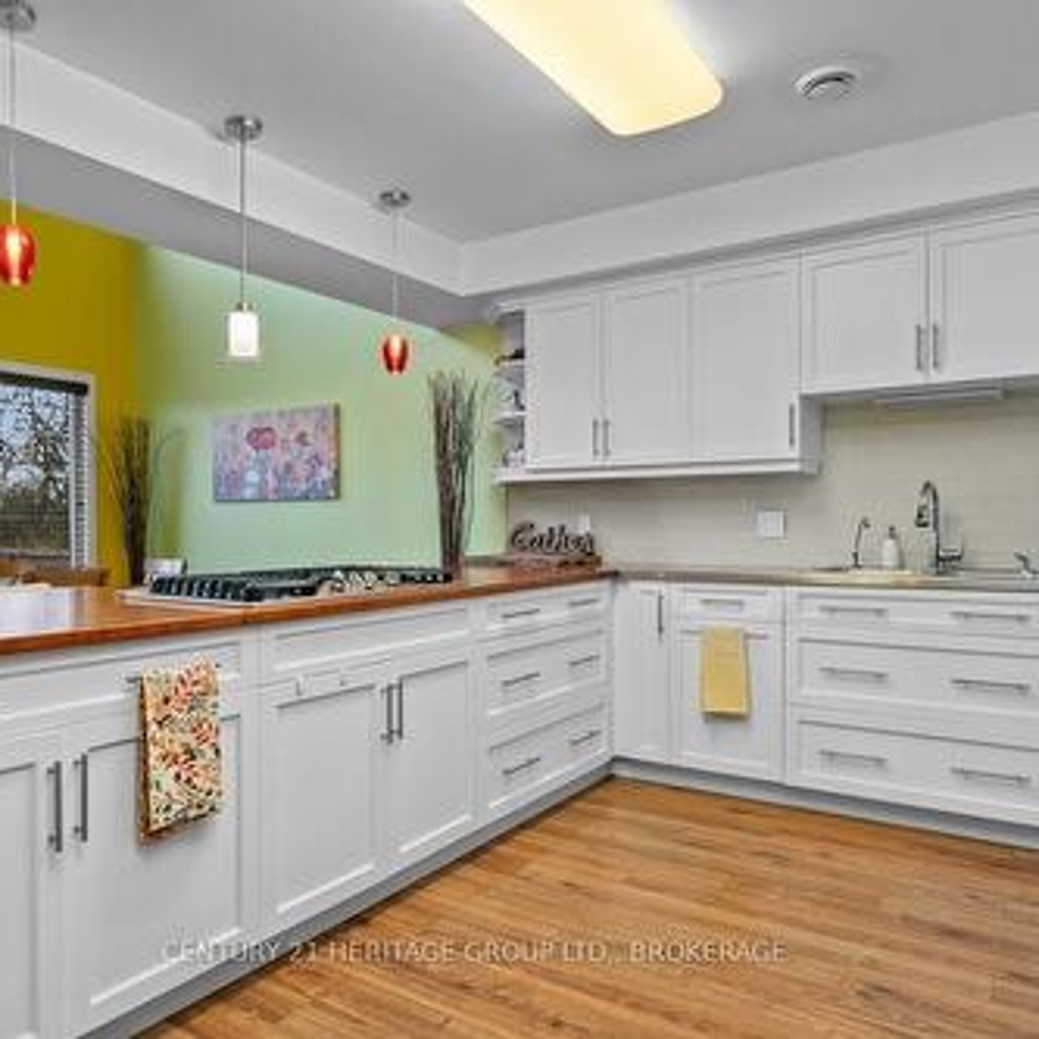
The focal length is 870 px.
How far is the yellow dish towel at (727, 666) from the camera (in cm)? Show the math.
Opposite edges: (723, 625), (723, 717)
True size ≈ 35.4 cm
Apparent size = 717 − 625 = 92 px
Depth = focal length × true size / apparent size = 870 × 35.4 / 92 = 334.8 cm
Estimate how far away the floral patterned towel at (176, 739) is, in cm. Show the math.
Opposite edges: (180, 665), (181, 828)
True size ≈ 33.6 cm
Apparent size = √((181 − 180)² + (828 − 665)²) = 163 px
Depth = focal length × true size / apparent size = 870 × 33.6 / 163 = 179.3 cm
